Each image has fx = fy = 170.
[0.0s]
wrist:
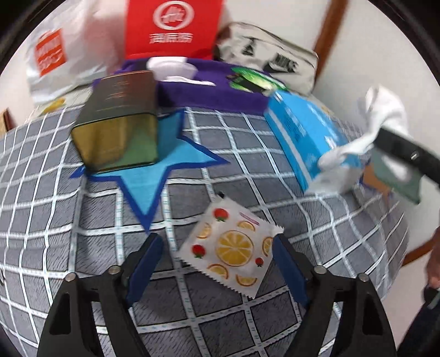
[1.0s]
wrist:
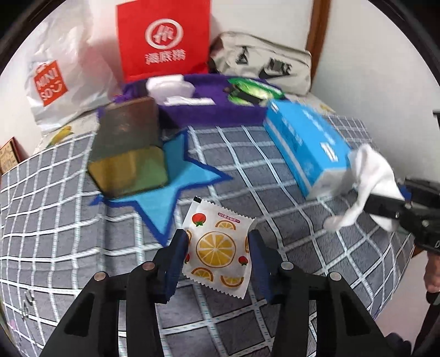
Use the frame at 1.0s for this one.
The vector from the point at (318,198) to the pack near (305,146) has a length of 7cm.
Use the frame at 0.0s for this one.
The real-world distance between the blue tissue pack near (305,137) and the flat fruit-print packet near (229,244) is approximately 14cm.
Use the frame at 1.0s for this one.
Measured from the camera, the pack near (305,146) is 17cm away.
